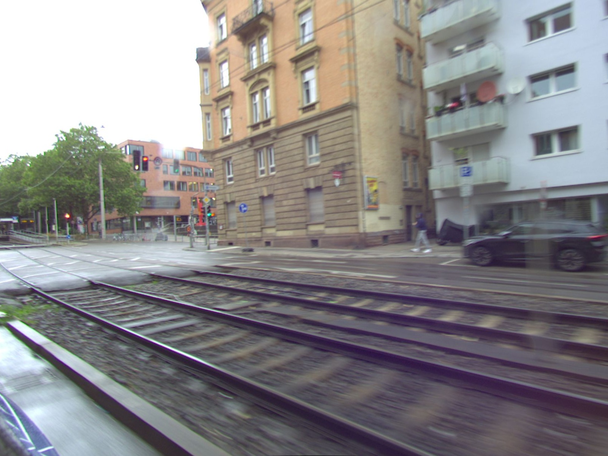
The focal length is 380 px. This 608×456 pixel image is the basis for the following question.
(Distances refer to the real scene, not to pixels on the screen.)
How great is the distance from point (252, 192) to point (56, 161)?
46231 millimetres

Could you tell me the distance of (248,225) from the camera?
27.8m

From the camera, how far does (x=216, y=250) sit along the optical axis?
28.6 m

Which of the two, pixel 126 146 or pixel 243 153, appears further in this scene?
pixel 126 146

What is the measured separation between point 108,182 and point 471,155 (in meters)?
54.9

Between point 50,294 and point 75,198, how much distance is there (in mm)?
53256

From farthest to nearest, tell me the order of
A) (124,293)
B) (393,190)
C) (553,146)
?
1. (393,190)
2. (553,146)
3. (124,293)

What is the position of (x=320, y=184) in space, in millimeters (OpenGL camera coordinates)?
(1026, 2529, -22529)

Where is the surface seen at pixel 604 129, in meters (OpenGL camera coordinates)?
(12.84, 4.08, -15.79)

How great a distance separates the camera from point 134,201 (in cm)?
6062

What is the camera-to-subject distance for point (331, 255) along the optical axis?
20.0 metres

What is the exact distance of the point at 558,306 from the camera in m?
6.57

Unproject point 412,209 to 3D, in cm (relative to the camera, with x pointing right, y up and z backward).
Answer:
(730, 118, -2511)

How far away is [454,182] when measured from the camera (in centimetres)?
1922

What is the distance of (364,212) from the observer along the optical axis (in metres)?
21.2

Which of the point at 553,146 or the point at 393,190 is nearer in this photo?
the point at 553,146

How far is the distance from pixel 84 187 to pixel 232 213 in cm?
3895

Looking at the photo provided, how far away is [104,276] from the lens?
13.0 meters

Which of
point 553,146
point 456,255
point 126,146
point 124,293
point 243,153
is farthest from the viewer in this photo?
point 126,146

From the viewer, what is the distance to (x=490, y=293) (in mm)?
7472

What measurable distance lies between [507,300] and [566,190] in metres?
13.2

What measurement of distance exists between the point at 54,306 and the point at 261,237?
1845cm
